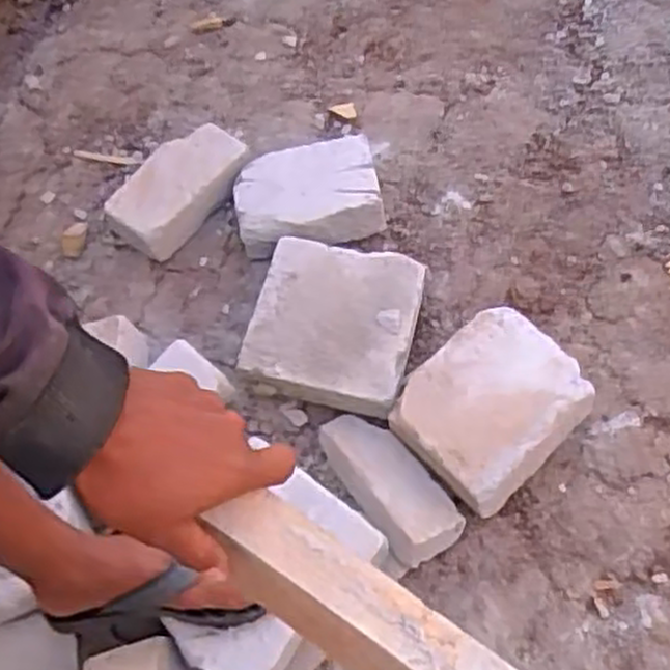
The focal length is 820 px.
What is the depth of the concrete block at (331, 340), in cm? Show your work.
Edges: (254, 308), (412, 343)
Actual span ≈ 20.5 cm
Apparent span = √((412 - 254)² + (343 - 308)²) = 162 px
Depth = focal length × actual span / apparent span = 820 × 20.5 / 162 = 103.8 cm
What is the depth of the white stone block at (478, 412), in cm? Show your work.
Edges: (551, 339), (428, 466)
Actual span ≈ 20.9 cm
Apparent span = √((551 - 428)² + (466 - 339)²) = 177 px
Depth = focal length × actual span / apparent span = 820 × 20.9 / 177 = 96.8 cm
